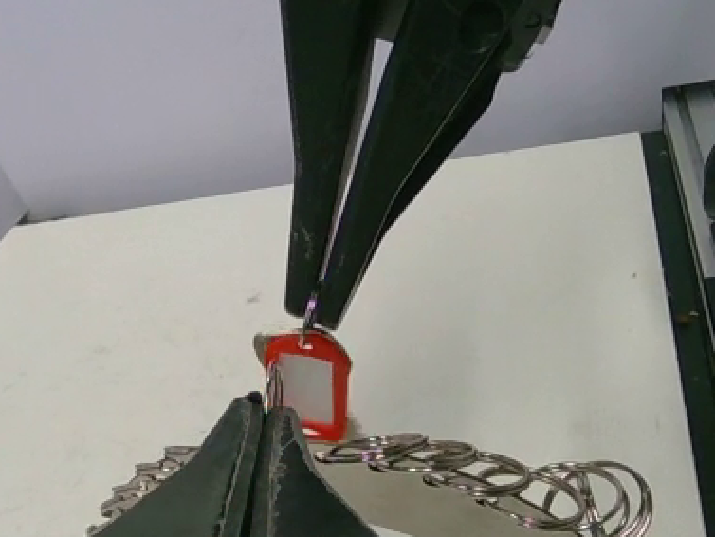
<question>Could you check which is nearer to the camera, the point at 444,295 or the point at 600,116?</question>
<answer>The point at 444,295.</answer>
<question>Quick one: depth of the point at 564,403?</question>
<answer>Approx. 46.5 centimetres.</answer>
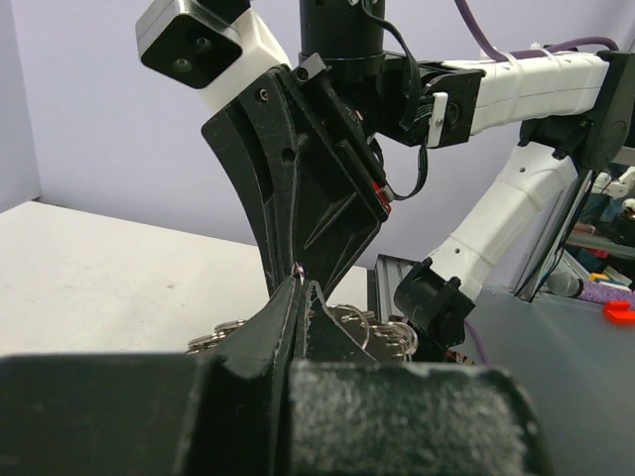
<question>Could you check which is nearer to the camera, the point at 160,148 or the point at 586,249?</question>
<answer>The point at 160,148.</answer>
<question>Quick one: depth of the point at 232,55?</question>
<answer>Approx. 20.6 centimetres.</answer>
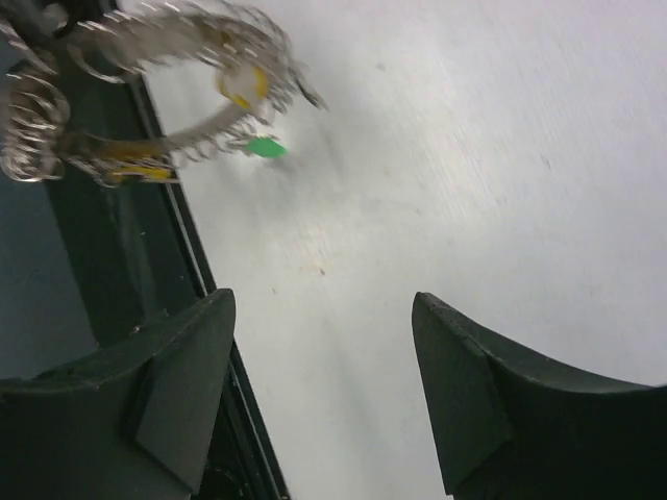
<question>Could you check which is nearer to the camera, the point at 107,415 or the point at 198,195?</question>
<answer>The point at 107,415.</answer>
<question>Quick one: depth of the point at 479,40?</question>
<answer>Approx. 33.9 centimetres.</answer>
